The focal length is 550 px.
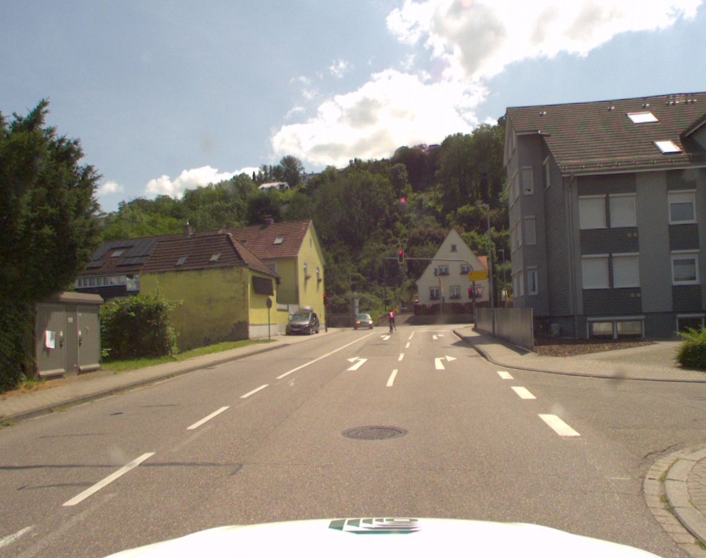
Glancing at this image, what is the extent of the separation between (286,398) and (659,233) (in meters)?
20.4

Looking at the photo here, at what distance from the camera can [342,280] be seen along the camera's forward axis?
7348 cm

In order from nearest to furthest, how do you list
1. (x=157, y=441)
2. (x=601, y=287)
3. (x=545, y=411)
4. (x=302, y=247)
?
(x=157, y=441)
(x=545, y=411)
(x=601, y=287)
(x=302, y=247)

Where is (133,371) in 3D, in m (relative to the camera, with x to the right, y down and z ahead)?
(-6.25, 2.64, 15.68)

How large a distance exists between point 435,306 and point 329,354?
43.4 m

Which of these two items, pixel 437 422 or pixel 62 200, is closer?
pixel 437 422

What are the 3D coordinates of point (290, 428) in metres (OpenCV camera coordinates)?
(-0.83, 2.00, 7.28)

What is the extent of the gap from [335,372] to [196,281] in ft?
76.8

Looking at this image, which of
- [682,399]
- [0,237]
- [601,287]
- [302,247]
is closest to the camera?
[682,399]

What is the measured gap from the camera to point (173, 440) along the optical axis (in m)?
6.91

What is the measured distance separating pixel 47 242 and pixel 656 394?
494 inches

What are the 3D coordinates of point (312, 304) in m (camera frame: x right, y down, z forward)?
(-3.45, 2.33, 48.25)

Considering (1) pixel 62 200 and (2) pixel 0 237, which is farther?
(1) pixel 62 200

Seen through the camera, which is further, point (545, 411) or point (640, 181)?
point (640, 181)

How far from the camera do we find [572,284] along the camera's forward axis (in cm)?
2410

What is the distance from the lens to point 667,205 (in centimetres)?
2373

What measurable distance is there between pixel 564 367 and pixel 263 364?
367 inches

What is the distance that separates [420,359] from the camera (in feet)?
58.4

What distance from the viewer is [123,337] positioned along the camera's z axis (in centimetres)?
1934

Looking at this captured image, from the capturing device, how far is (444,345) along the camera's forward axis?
24050 mm

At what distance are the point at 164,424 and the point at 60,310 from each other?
8091mm

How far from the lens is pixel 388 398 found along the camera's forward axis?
31.8ft

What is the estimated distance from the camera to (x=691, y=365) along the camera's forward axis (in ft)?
42.1
